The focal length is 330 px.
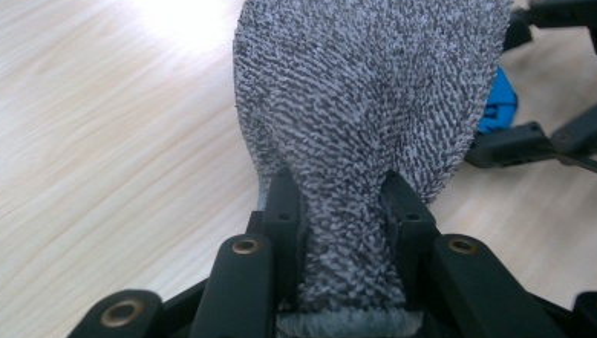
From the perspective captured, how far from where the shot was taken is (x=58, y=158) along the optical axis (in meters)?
0.205

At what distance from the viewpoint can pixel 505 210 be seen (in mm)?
178

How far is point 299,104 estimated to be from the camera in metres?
0.090

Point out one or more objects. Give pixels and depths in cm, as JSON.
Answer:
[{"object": "grey knitted cloth", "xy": [368, 120], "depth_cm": 8.7}]

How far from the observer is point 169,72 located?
22.9cm

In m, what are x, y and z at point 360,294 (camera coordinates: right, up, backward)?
(0.013, -0.027, -0.071)

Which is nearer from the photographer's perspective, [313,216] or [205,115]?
[313,216]

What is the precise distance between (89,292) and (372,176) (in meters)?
0.167

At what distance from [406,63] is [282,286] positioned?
69 mm

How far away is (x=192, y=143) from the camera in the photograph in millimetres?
205

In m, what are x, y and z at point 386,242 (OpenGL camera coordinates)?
(0.020, -0.017, -0.076)

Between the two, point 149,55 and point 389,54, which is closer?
point 389,54

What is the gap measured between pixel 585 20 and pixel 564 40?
0.226 ft

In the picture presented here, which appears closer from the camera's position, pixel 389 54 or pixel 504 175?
pixel 389 54

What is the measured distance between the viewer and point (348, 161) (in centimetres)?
8.3

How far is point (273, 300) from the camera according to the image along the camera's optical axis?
0.057m

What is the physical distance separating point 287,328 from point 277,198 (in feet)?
0.098

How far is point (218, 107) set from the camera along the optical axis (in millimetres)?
216
